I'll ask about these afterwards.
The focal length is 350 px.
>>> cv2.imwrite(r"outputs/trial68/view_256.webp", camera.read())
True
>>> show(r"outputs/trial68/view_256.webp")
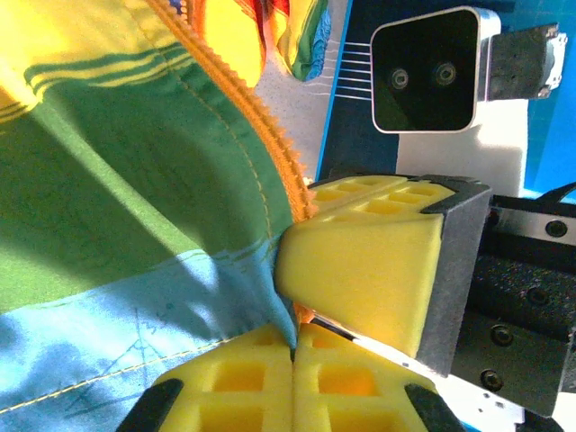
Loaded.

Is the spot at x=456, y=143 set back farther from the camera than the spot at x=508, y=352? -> yes
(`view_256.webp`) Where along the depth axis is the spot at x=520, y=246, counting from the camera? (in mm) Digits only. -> 122
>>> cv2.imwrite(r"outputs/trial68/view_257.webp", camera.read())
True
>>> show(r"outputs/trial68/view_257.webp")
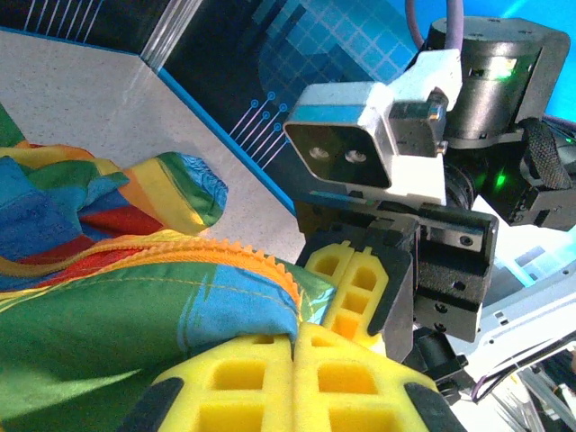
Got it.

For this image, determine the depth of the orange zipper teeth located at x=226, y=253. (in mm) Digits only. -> 94
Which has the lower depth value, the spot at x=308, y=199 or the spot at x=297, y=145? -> spot at x=297, y=145
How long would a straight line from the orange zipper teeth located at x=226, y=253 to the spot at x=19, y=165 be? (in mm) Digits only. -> 361
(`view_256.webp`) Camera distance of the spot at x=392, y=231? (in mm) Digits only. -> 79
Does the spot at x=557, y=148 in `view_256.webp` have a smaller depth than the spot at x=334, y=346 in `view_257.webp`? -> no
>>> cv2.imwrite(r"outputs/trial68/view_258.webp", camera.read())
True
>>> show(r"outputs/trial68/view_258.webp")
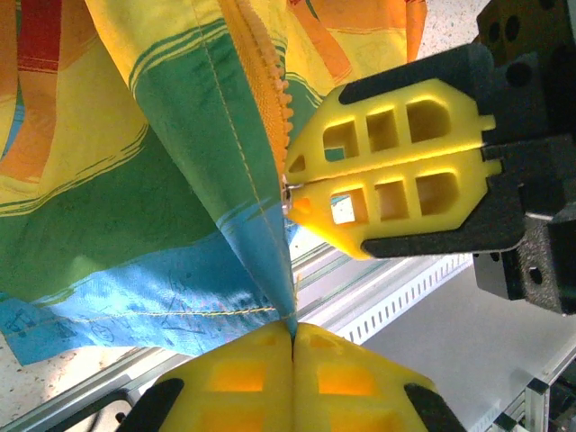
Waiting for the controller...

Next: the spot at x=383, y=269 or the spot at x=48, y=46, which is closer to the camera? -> spot at x=48, y=46
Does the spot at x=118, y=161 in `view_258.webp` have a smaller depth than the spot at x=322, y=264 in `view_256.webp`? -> no
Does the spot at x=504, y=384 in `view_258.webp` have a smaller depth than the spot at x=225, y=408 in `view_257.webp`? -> no
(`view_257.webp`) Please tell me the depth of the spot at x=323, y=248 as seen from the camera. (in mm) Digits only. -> 167
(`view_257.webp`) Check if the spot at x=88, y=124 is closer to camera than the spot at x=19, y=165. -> no
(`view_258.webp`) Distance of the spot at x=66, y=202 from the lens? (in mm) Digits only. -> 205
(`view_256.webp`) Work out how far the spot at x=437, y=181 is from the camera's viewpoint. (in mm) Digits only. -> 124
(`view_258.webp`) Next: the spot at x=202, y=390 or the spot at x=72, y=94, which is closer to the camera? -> spot at x=202, y=390
